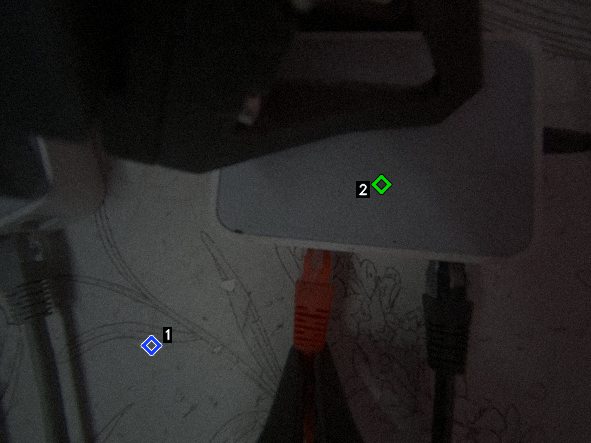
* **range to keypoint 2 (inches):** 3.1
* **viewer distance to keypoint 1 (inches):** 4.3
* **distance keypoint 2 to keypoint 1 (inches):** 4.4
